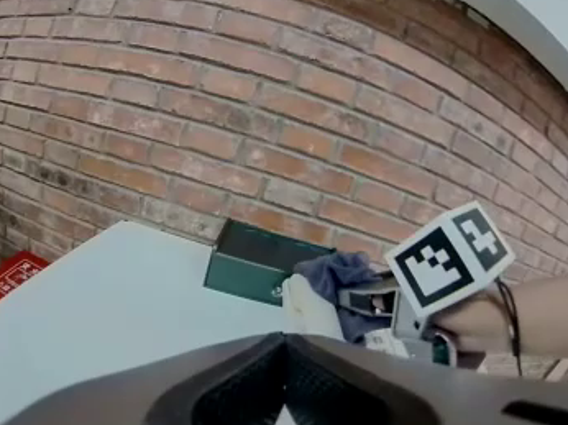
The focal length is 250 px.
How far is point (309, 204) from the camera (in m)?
0.52
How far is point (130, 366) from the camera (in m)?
0.22
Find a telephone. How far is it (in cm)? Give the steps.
Location: (309, 304)
Endpoints: (286, 316), (332, 303)
Span in pixels = √((332 - 286)² + (316 - 303)²) = 48 px
True span ≈ 6.3 cm
Depth = focal length × true span / span in pixels = 250 × 6.3 / 48 = 32.8 cm
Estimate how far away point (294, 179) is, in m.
0.50
